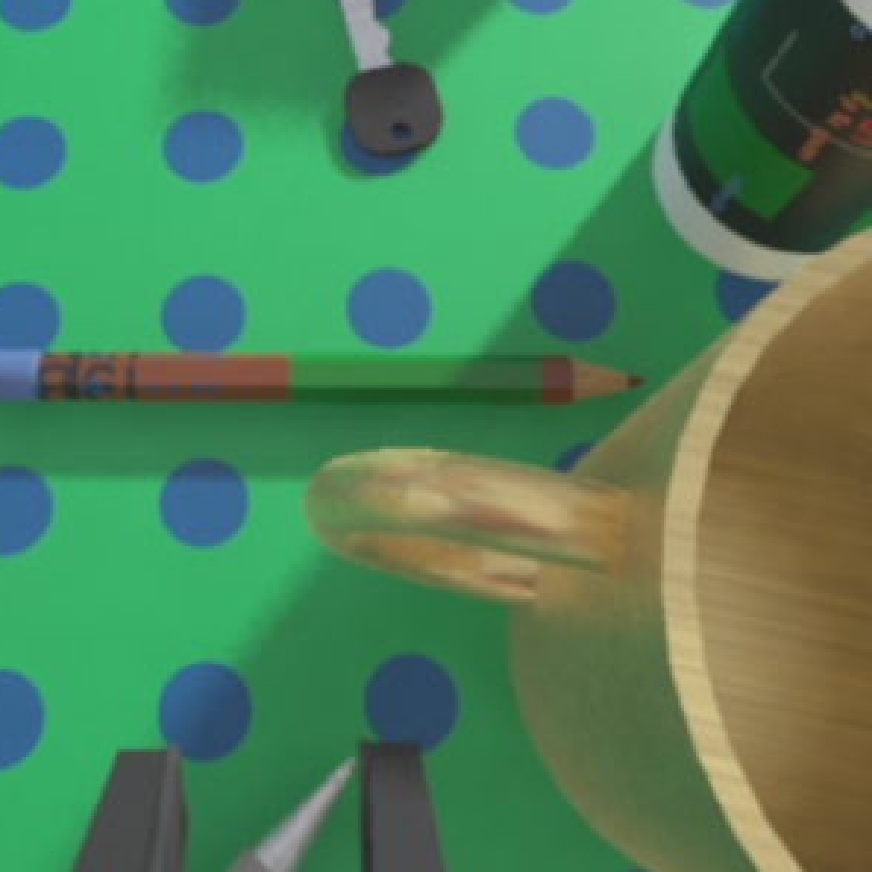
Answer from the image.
Can you confirm the key near (386, 83) lies to the right of the end effector?
A. No
B. Yes
B. Yes

the mug near (861, 623) less than 30 cm from the end effector fingertips
A. No
B. Yes
B. Yes

Which lies nearer to the arm's fingertips, the pencil near (289, 377) or the spot at (259, 127)?
A. the pencil near (289, 377)
B. the spot at (259, 127)
A. the pencil near (289, 377)

What's the camera depth reading for the key near (386, 83)?
A. 24.3 cm
B. 13.1 cm
A. 24.3 cm

How far sideways must you move the gripper to be aligned with the spot at (218, 292)? (Unit: cm)
1.6 cm left

